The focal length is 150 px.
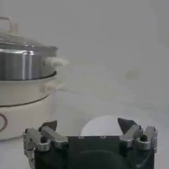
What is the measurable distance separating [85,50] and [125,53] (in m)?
0.18

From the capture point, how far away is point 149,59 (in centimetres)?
65.5

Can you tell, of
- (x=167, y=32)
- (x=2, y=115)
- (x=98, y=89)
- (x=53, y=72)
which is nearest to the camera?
(x=2, y=115)

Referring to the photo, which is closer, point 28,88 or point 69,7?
point 28,88

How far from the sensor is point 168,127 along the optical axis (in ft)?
1.81

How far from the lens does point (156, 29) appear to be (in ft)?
2.04

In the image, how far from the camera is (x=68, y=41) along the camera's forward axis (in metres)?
0.71

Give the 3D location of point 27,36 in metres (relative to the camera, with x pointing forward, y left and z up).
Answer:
(0.751, 0.281, 0.237)

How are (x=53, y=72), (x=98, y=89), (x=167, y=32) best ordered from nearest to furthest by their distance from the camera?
1. (x=53, y=72)
2. (x=167, y=32)
3. (x=98, y=89)

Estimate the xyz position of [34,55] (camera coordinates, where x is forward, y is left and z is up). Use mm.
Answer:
(328, 109, 62)

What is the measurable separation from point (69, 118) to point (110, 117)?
0.14m

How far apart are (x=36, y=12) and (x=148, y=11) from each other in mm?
497

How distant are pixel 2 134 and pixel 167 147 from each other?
436 millimetres

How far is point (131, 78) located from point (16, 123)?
51.9 cm

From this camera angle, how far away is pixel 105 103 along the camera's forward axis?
689 millimetres

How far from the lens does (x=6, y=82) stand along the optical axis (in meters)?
0.30

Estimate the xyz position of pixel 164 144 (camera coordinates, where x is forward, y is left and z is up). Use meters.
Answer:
(0.439, -0.232, -0.175)

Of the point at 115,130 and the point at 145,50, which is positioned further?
the point at 145,50

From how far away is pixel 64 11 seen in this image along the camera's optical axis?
0.69 meters

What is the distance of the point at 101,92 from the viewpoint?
73.4 cm

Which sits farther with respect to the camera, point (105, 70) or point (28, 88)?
point (105, 70)

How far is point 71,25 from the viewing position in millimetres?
695

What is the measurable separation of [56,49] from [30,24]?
43.1cm
